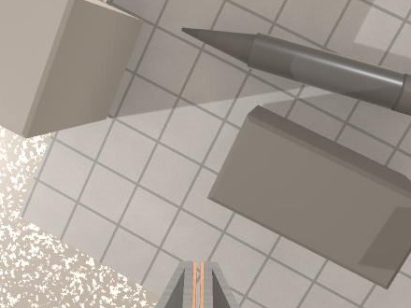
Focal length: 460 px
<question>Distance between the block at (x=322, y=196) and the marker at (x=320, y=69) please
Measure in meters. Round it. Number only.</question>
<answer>0.05</answer>
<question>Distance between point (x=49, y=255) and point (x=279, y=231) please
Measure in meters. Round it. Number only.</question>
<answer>0.12</answer>
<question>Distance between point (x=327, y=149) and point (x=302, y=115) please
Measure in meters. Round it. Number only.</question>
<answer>0.04</answer>
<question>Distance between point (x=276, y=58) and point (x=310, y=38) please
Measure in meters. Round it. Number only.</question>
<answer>0.02</answer>
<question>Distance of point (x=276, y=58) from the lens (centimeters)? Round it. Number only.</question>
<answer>16</answer>
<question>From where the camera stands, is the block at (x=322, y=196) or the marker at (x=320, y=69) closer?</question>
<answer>block</answer>
